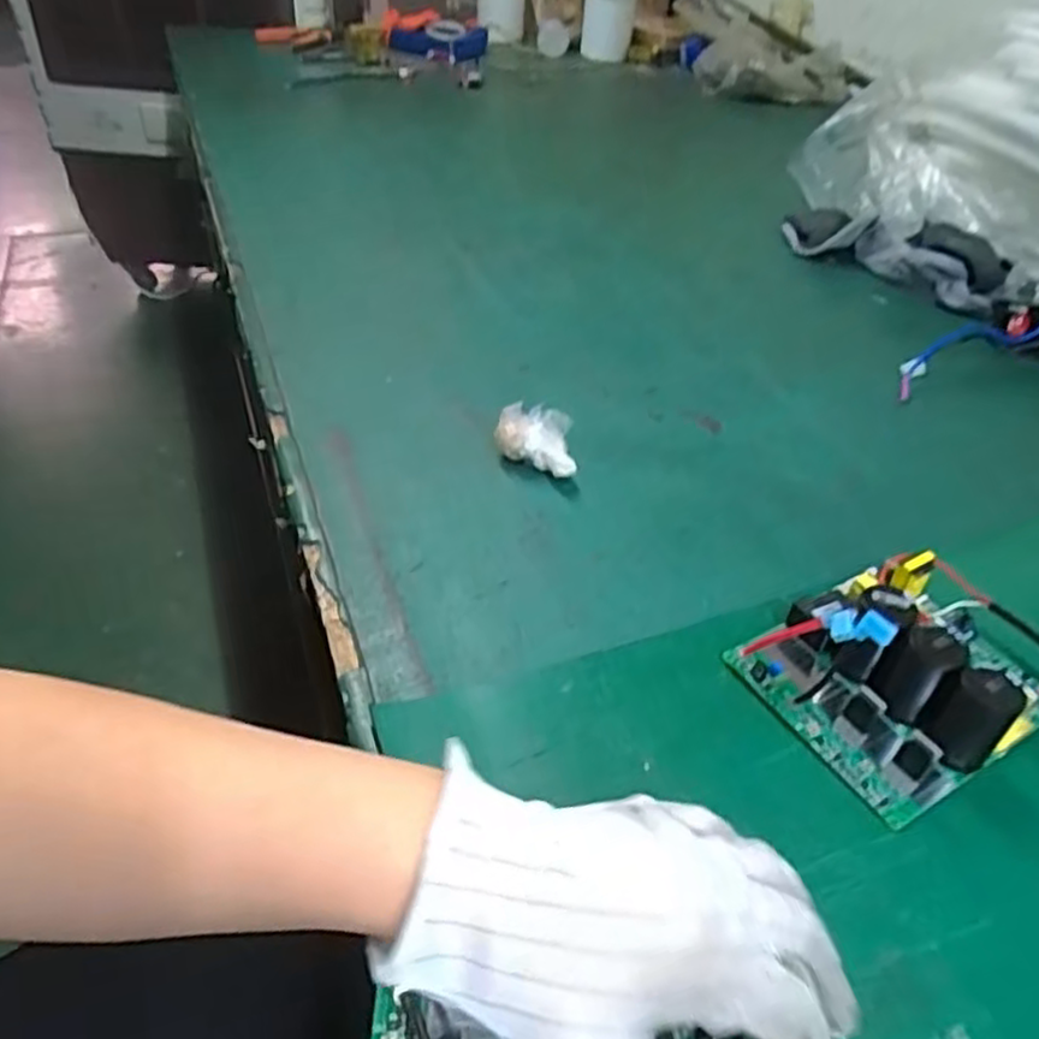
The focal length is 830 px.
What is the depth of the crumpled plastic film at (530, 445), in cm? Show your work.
Endpoints: (493, 437), (566, 437)
Physical span ≈ 5.3 cm
Span in the image = 566 - 493 = 73 px
Distance from the camera = focal length * physical span / span in the image = 830 * 5.3 / 73 = 60.3 cm
